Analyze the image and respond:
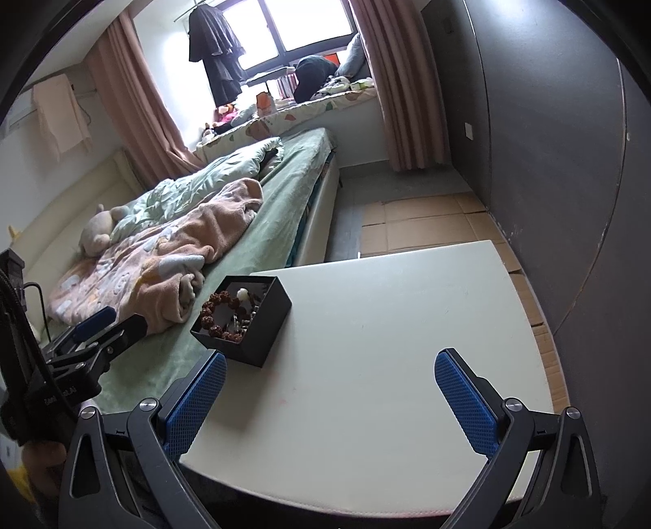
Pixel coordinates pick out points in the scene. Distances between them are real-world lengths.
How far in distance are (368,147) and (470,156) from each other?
2.435ft

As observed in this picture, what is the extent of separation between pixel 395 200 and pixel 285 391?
4.330 feet

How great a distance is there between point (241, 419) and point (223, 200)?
582mm

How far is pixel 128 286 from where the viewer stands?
1.478ft

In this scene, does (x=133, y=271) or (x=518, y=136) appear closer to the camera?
(x=133, y=271)

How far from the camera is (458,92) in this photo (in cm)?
92.5

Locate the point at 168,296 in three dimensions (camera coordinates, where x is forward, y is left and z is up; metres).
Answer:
(0.403, 0.303, -0.030)

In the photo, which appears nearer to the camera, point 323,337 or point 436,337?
point 436,337

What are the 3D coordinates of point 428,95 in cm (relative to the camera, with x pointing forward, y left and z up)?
(113.7, -60.9, 113.4)

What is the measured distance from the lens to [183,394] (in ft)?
0.245

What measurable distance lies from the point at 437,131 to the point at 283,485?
1779 mm

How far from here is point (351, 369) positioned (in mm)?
278

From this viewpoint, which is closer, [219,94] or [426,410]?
[426,410]

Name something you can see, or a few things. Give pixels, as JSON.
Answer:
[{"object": "bracelet", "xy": [216, 318]}]

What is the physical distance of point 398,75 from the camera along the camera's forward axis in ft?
3.501

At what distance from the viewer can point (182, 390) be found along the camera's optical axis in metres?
0.076

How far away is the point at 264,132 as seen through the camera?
1.550m

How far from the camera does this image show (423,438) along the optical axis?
7.67 inches
